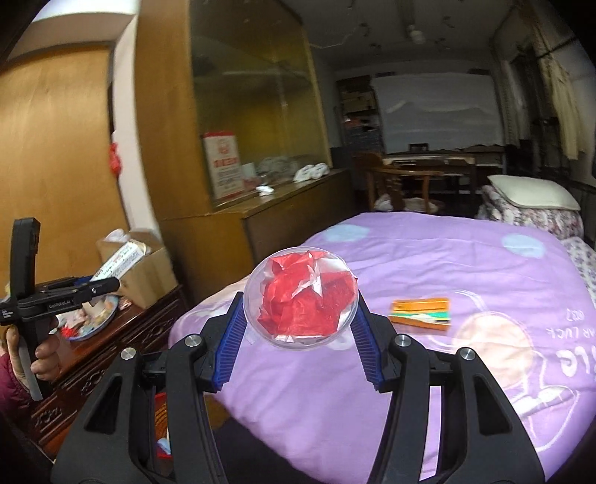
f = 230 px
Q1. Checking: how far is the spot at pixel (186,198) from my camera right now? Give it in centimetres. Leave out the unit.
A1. 71.3

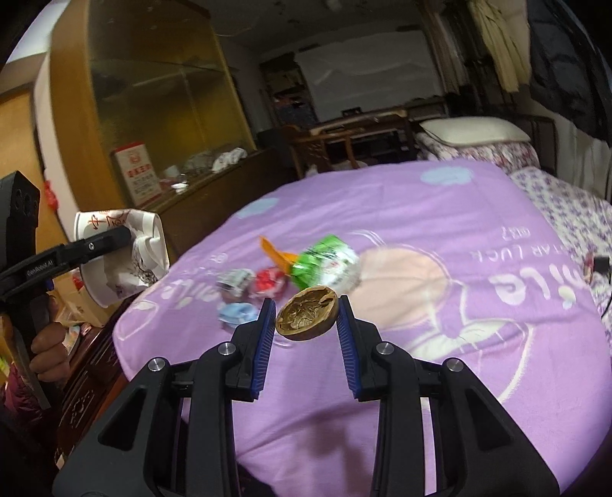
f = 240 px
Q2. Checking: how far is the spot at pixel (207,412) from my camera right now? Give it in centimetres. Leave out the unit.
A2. 4.5

